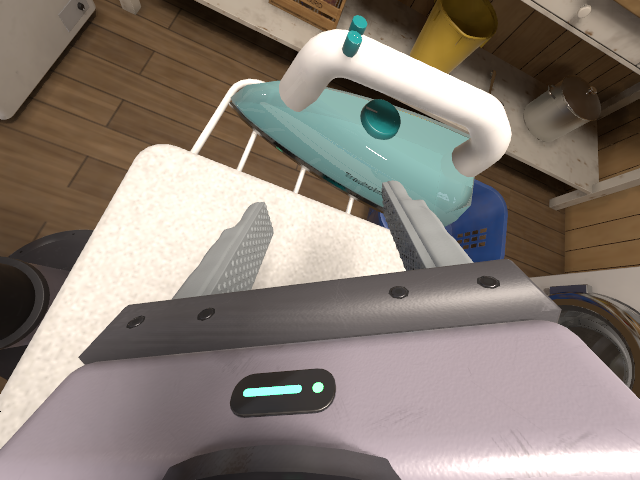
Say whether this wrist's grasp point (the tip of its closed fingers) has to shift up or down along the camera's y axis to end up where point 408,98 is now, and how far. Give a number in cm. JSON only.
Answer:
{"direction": "up", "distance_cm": 9.4}

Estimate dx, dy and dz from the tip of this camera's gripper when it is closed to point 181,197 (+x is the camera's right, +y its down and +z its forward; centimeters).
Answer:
(-13.5, -2.0, 7.9)

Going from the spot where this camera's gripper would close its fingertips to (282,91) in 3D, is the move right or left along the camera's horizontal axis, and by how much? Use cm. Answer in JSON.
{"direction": "left", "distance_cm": 3.8}

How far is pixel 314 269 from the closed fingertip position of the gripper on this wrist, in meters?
0.111

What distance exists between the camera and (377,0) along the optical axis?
135.9cm

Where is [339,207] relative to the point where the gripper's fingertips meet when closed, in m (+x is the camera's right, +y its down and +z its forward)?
(0.088, -0.131, 1.108)

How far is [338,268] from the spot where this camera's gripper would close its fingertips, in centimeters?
11.8

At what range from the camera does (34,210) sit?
968 millimetres

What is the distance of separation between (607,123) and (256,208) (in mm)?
2382

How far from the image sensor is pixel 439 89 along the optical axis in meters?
0.216

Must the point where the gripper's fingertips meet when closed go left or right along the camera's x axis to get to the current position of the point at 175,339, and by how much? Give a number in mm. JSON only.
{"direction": "left", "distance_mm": 39}

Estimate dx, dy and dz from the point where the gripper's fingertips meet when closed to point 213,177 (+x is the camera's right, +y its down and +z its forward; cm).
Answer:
(-10.9, -4.1, 9.1)

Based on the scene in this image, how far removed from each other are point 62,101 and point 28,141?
0.651 feet

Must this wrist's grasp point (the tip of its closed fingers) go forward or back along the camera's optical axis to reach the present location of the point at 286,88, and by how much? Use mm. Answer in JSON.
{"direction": "forward", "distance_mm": 68}

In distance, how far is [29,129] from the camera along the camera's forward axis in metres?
1.021

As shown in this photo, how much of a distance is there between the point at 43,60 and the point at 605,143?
274.3cm

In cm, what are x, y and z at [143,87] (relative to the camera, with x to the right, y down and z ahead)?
(-74.4, -64.3, 117.1)

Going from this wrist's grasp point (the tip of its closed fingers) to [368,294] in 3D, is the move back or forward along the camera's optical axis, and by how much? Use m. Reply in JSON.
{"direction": "back", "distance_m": 0.115}

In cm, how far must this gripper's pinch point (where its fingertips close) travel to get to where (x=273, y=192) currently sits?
12.1

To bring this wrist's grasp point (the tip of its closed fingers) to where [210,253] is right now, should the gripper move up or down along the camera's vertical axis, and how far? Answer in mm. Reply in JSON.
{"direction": "down", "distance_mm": 27}
